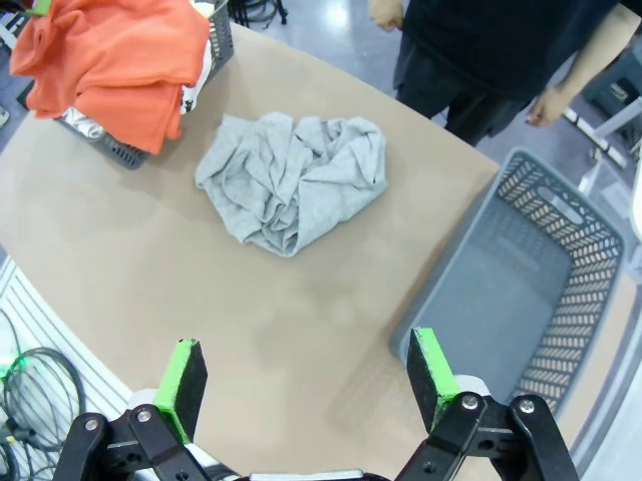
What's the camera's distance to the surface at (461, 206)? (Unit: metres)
Its depth is about 0.508 m.
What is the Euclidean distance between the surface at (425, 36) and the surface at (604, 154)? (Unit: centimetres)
Looks like 156.3 cm.
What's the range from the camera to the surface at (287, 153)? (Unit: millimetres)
Estimated at 487 mm.
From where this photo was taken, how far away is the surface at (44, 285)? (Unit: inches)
Close to 19.0 in.
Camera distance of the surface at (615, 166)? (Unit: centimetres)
Its depth is about 149.5 cm.
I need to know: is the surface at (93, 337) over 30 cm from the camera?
yes
